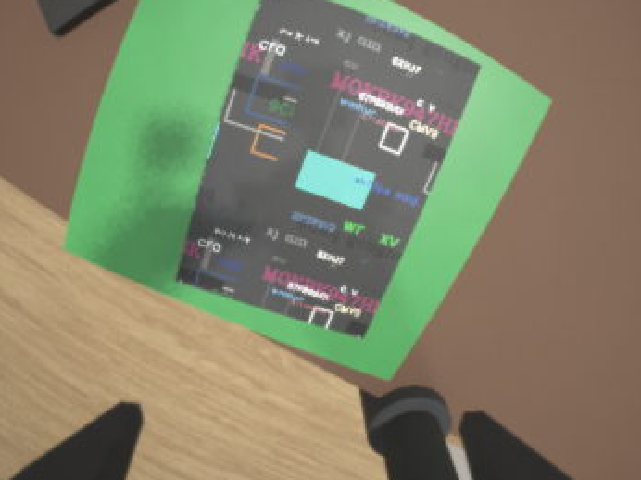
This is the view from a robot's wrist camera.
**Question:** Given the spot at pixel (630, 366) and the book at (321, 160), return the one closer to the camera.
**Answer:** The book at (321, 160).

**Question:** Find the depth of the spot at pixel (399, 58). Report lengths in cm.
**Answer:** 29.4 centimetres.

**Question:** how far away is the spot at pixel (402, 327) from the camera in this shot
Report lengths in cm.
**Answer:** 38.2 centimetres.

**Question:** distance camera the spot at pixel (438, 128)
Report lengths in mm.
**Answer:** 312 millimetres.

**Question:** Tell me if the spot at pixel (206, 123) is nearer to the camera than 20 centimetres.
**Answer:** No.

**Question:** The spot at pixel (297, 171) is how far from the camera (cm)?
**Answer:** 32.0 centimetres.

